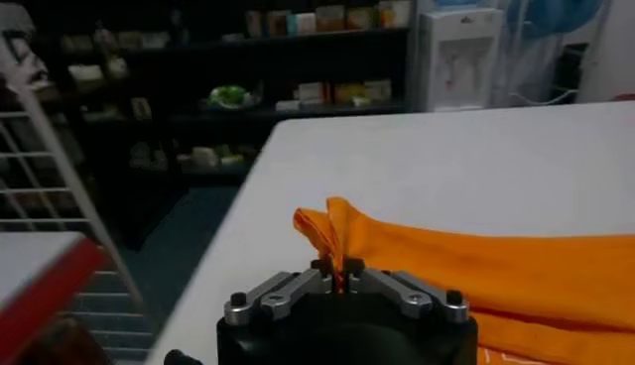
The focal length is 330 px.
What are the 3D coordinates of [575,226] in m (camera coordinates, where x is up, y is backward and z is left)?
(-0.042, -0.331, -0.262)

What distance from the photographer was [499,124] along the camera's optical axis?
0.567 m

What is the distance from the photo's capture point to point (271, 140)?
23.76 inches

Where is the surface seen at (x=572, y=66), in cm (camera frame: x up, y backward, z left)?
(60.4, -164.3, -128.7)

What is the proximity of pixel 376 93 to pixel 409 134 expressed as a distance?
134.9 cm

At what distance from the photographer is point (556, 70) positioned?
178.5cm

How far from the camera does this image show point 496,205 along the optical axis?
37.3 centimetres

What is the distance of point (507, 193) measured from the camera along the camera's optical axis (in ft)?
1.279

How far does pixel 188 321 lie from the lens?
10.95 inches

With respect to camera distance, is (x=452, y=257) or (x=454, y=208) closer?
(x=452, y=257)

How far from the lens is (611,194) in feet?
1.207

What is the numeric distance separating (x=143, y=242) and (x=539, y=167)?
177.3 centimetres

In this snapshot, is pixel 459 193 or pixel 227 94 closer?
pixel 459 193

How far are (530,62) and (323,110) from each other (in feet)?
3.934

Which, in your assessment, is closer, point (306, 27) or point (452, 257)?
point (452, 257)

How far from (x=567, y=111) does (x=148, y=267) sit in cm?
164.9

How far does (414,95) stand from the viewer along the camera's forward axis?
5.788 feet

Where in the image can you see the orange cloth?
(476,273)
